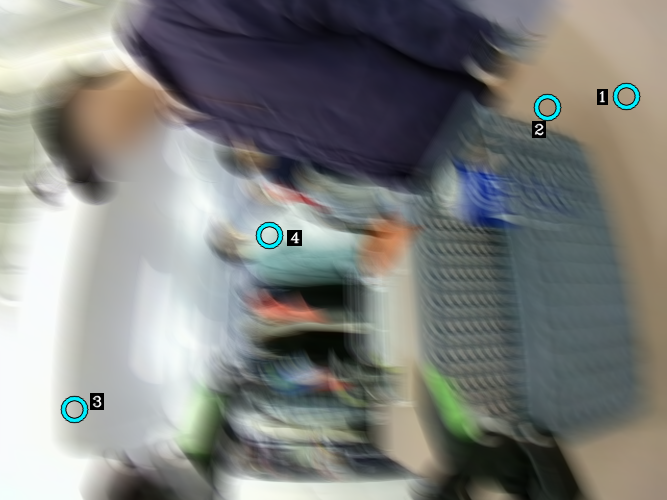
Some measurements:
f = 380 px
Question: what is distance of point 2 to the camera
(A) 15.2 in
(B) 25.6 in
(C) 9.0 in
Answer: (A)

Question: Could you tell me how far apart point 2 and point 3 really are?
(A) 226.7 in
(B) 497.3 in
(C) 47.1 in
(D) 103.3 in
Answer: (D)

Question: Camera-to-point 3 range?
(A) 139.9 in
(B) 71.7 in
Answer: (B)

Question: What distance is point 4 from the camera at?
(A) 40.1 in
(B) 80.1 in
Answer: (B)

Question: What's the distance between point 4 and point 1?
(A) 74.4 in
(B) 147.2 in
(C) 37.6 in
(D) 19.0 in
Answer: (A)

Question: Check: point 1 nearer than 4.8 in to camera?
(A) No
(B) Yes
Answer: (A)

